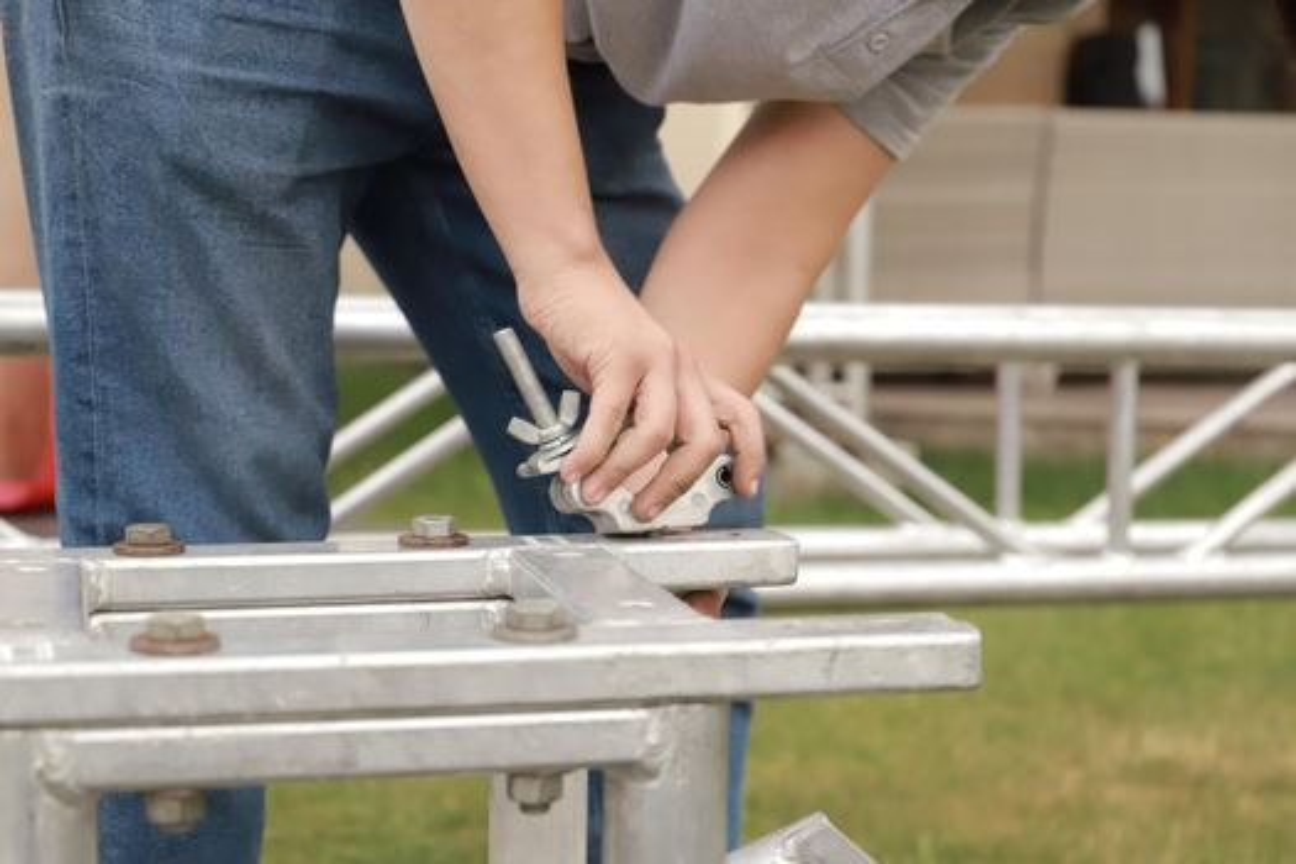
A string stretched from pixel (166,253) to the steel bolt seen at (174,635) would measure 2 feet.
From where the picture was taken, the metal tube seen at (339,749) is about 6 feet away.
The estimated depth of the steel bolt seen at (174,635) from the camera is 6 feet.
From where the picture was taken, pixel (818,40) is about 8 feet away.
By my estimate, pixel (77,186) is 8 feet from the camera.
Pixel (166,253) appears at a camera distance of 8 feet.
